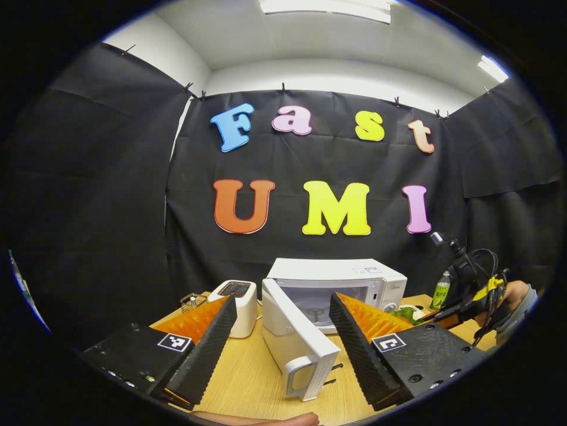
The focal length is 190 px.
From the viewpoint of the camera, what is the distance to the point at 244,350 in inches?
15.08

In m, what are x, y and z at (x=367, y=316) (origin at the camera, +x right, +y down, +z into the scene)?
(0.054, 0.077, 0.097)

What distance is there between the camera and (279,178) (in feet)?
3.072

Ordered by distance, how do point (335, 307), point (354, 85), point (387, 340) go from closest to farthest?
point (387, 340) → point (335, 307) → point (354, 85)

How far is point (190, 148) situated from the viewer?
3.110 feet

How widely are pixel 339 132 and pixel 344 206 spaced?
479mm

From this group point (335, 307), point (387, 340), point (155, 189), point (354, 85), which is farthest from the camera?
point (354, 85)

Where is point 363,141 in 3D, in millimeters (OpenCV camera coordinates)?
(448, -463, 927)

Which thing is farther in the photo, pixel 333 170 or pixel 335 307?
pixel 333 170

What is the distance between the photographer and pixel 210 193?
3.054 ft

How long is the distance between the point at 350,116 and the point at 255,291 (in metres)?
1.132

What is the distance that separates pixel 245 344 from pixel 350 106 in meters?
1.401

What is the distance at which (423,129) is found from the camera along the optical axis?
890 millimetres

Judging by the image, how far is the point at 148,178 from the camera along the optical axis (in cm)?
76.8

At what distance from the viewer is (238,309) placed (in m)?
0.434

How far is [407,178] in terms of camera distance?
87.5 centimetres

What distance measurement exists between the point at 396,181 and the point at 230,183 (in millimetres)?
882

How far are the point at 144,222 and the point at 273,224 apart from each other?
657 mm

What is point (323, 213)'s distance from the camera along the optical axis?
2.955 ft

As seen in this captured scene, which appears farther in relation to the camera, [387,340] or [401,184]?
[401,184]

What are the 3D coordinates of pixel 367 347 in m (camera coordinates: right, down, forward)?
(0.040, 0.073, 0.062)

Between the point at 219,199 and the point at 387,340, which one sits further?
the point at 219,199

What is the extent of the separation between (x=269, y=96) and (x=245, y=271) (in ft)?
3.844
